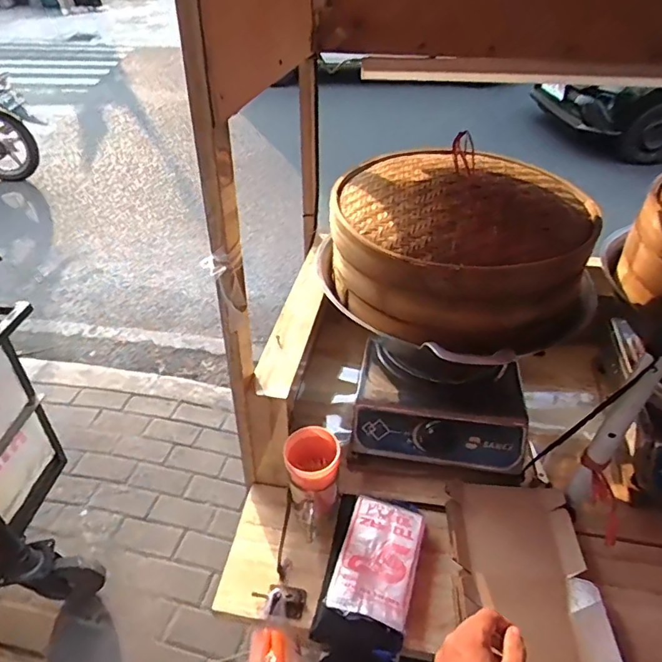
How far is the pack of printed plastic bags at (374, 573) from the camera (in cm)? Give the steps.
Opposite edges: (399, 506), (364, 616)
Real size ≈ 16.0 cm
Apparent size = √((399 - 364)² + (616 - 506)²) = 115 px
Focal length ≈ 500 px
Depth = focal length · real size / apparent size = 500 · 16.0 / 115 = 69.6 cm
